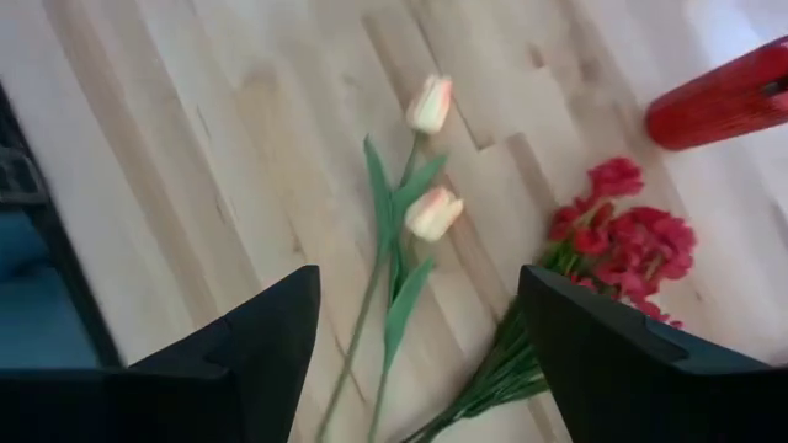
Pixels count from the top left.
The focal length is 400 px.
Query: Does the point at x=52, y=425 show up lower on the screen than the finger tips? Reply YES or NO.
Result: YES
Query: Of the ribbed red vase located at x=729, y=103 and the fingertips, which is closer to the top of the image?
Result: The ribbed red vase located at x=729, y=103
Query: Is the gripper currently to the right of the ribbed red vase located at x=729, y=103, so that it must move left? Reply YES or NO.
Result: NO
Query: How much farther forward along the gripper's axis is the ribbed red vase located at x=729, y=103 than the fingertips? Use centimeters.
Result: Roughly 18.6 centimeters
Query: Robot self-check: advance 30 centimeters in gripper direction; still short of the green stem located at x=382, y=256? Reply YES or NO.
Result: NO
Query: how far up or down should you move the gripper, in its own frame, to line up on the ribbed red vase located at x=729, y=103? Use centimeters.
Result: Up by 3.3 centimeters
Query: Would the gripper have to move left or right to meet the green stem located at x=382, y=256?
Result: Left
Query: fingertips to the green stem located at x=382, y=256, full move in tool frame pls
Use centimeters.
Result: Left by 1.9 centimeters / down by 9.8 centimeters / forward by 21.7 centimeters
